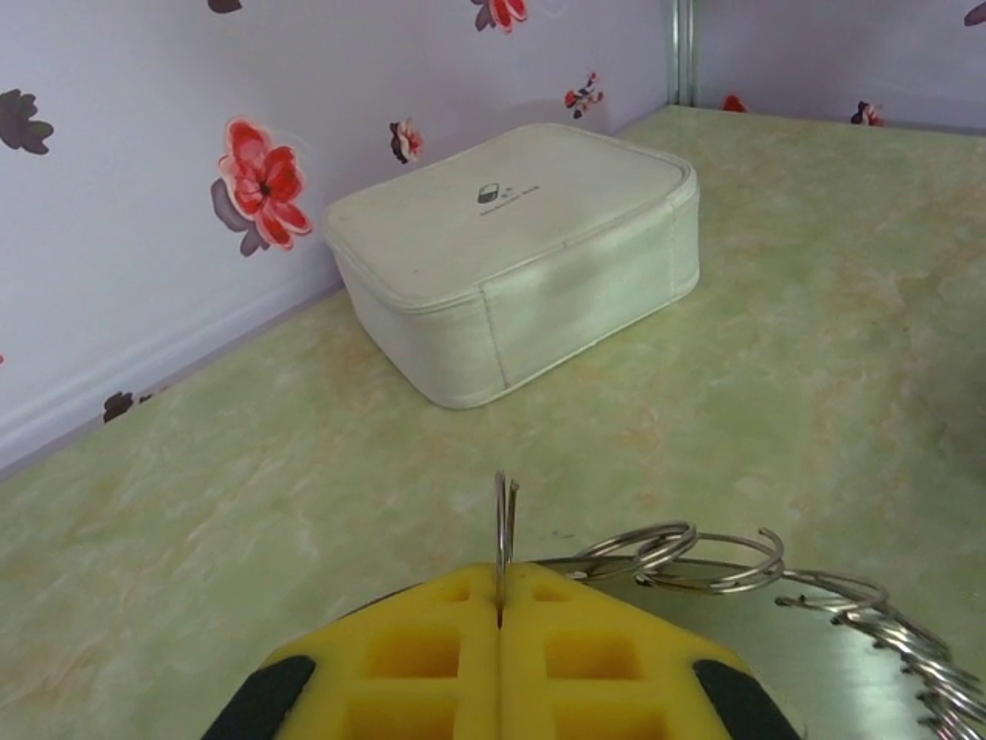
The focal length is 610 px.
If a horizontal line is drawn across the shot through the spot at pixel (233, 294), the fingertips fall below it.
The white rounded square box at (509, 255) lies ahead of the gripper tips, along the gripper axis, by 31.9 centimetres.
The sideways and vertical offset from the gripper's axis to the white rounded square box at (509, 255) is 0.3 centimetres right and 5.7 centimetres down.
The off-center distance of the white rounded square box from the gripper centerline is 0.3 centimetres right.
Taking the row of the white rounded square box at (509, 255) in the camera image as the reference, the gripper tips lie below it.
